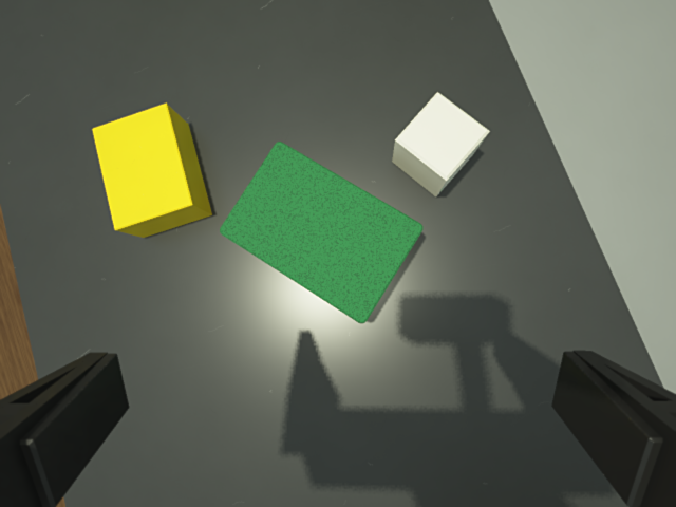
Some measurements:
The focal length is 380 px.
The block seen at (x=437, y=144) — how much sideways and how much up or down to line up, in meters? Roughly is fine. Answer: 0.05 m right / 0.05 m up
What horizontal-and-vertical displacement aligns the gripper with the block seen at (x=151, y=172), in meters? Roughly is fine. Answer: 0.11 m left / 0.03 m up
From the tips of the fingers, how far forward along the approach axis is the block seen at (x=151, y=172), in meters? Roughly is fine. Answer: 0.16 m
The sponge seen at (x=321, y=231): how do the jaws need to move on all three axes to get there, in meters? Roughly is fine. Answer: 0.01 m left / 0.00 m up / 0.13 m forward
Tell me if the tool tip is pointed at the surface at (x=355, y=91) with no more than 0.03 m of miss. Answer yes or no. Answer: no
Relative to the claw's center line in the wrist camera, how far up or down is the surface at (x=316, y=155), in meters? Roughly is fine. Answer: 0.04 m up
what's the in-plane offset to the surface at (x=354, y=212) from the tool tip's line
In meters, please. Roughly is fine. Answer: 0.01 m right / 0.01 m up
